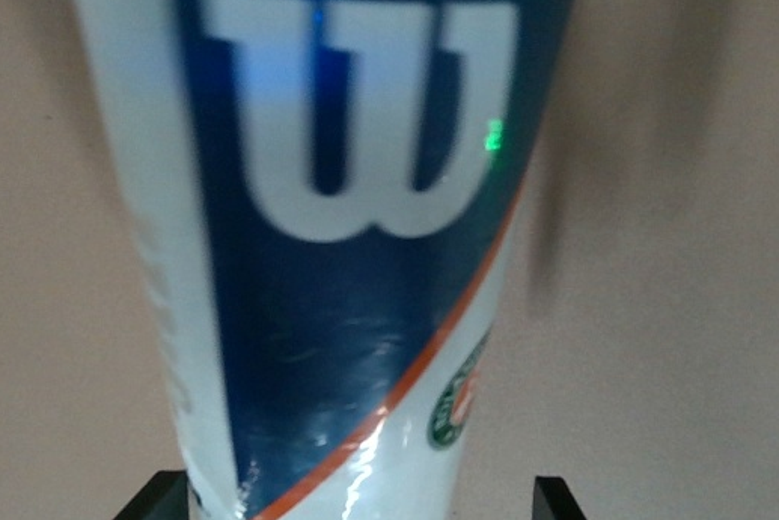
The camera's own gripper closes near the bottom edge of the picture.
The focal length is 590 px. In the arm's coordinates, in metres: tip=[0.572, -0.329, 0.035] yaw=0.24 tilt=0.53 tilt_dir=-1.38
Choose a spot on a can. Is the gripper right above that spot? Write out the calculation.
Can: at (351, 299)
Going straight down, the gripper lands at: (362, 509)
Gap right in the picture ≈ 0.004 m
Gap up in the picture ≈ 0.089 m
Picture right, in the arm's axes = (cos(yaw), sin(yaw)) = (cos(0.24), sin(0.24)) = (0.971, 0.238)
Picture up, in the arm's axes = (-sin(yaw), cos(yaw)) = (-0.238, 0.971)
Move = gap right × picture right + gap up × picture up = 0.004 × (0.971, 0.238) + 0.089 × (-0.238, 0.971) = (-0.017, 0.087) m
Goal = tip + move = (0.572, -0.329) + (-0.017, 0.087) = (0.555, -0.242) m
Distance to move = √((-0.017)² + 0.087²) = 0.089 m
Lined up (within 0.02 m)? 0.089 ≥ 0.02, so no
